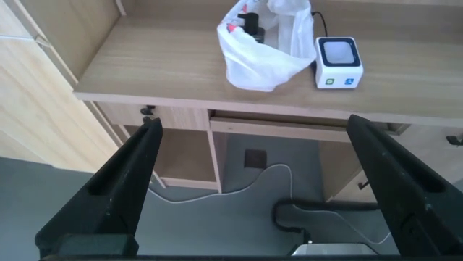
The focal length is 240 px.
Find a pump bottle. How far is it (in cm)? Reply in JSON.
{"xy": [252, 21], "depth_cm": 46.8}
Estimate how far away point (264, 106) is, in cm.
50.7
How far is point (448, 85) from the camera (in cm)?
54.9
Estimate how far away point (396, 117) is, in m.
0.502
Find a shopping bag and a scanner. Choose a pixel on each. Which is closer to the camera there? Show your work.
Shopping bag: at (264, 50), depth ≈ 44.8 cm
Scanner: at (338, 61), depth ≈ 50.0 cm
Comparison: 44.8 < 50.0
Closer to the camera: shopping bag
